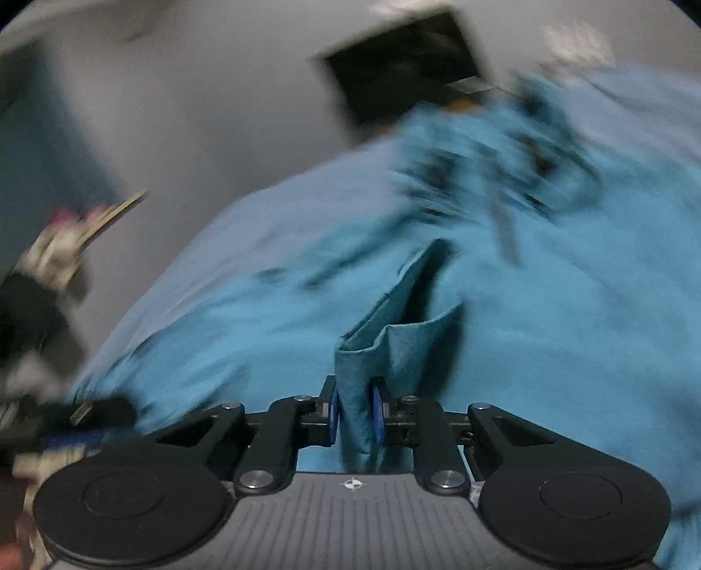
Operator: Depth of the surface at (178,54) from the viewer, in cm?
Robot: about 157.2cm
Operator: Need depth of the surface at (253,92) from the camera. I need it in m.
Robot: about 1.732m
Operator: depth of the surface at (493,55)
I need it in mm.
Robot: about 1196mm
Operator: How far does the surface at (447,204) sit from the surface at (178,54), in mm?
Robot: about 2487mm
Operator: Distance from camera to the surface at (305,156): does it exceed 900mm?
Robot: yes
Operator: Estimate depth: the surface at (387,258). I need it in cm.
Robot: about 36.3cm
